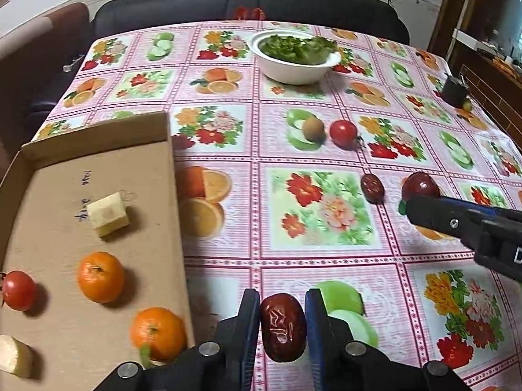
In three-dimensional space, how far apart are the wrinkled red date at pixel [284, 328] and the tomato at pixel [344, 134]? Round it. about 24 cm
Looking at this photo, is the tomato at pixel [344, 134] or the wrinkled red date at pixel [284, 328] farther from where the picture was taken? the tomato
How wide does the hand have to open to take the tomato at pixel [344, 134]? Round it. about 3 cm
